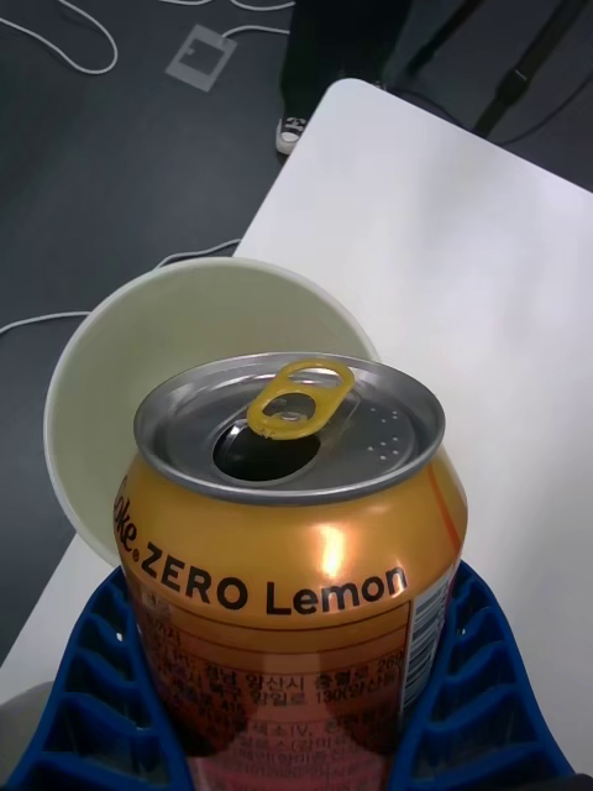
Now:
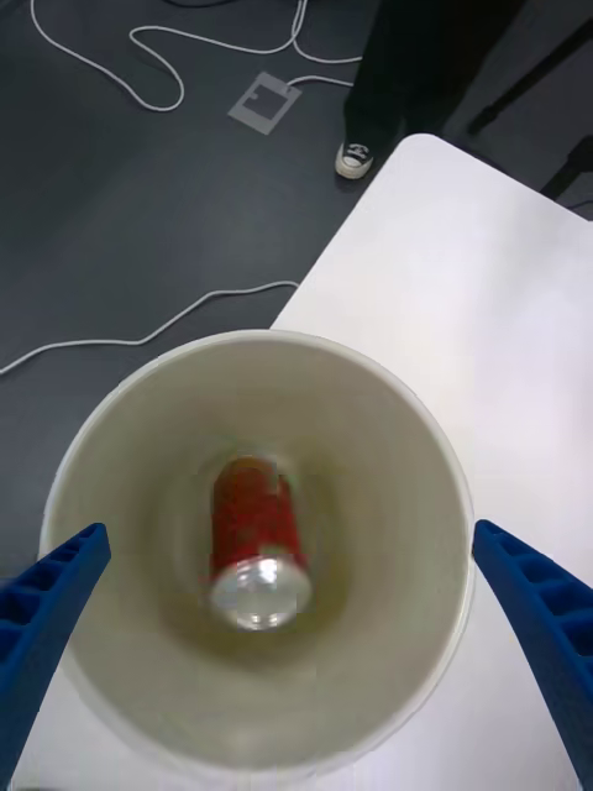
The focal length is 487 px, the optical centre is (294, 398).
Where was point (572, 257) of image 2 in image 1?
[492, 186]
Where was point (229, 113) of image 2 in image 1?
[166, 71]
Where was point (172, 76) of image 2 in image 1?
[103, 35]
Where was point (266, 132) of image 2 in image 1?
[206, 89]
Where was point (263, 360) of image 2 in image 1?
[206, 286]
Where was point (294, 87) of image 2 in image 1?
[230, 38]
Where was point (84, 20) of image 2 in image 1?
out of view
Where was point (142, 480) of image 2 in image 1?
[118, 399]
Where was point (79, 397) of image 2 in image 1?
[51, 370]
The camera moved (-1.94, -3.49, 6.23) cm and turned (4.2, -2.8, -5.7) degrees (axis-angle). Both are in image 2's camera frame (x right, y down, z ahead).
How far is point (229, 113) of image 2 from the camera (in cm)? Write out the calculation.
Same point in image 1: (166, 71)
Lens distortion: small
Corrected for the turn = (166, 71) rotated by (-4.2, 2.8, 5.7) degrees = (226, 114)
Disparity in x = 226 - 229 = -3 px, too small to triangulate
Depth ≈ 155.1 cm
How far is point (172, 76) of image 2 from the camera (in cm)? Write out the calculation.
Same point in image 1: (103, 35)
Lens distortion: small
Corrected for the turn = (103, 35) rotated by (-4.2, 2.8, 5.7) degrees = (171, 78)
Disparity in y = 78 - 76 = 2 px, too small to triangulate
Depth ≈ 157.8 cm
